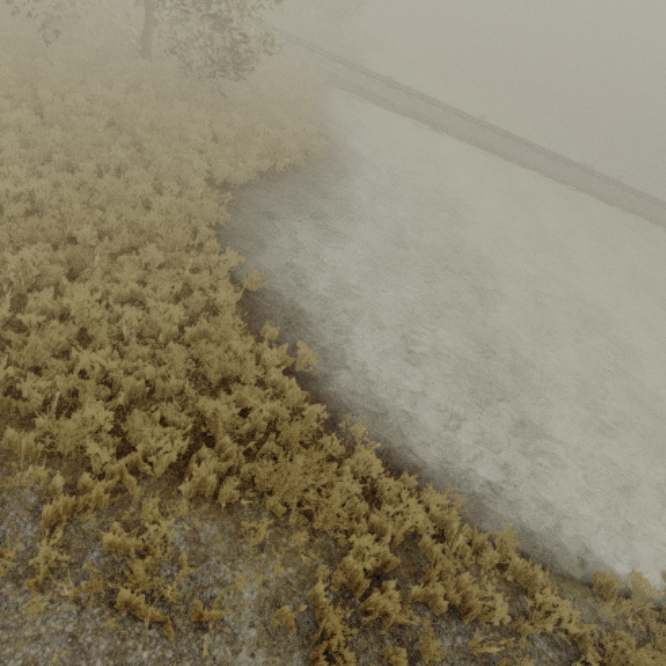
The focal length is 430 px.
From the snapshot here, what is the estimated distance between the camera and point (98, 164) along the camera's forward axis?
992 centimetres

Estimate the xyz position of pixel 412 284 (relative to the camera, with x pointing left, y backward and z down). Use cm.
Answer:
(-223, -1236, -142)

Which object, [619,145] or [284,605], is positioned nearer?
[284,605]

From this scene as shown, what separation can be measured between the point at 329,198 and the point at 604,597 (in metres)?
11.7

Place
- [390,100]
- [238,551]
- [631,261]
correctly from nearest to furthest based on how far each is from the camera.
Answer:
[238,551] → [631,261] → [390,100]

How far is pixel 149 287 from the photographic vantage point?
7.58 metres

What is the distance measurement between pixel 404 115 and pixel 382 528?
86.0 feet

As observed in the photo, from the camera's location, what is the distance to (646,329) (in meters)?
17.2

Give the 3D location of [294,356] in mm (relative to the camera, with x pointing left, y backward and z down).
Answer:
(760, -8407, 423)

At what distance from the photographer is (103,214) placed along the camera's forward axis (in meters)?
8.80

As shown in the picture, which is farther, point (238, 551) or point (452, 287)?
point (452, 287)

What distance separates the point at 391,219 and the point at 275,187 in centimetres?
427

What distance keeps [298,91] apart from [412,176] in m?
7.22

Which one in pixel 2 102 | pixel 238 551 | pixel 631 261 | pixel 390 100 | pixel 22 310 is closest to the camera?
pixel 238 551

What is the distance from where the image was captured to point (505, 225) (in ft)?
64.1

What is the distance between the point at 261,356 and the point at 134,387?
2.15 m

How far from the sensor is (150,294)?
7.51m

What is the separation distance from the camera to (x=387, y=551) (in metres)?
5.96

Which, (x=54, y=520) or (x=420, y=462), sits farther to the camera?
(x=420, y=462)

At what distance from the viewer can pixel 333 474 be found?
21.6ft

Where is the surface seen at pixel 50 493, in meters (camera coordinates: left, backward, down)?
(3.26, -5.04, 1.83)

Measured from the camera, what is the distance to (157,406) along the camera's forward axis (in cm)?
653

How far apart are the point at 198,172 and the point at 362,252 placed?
5.11 meters
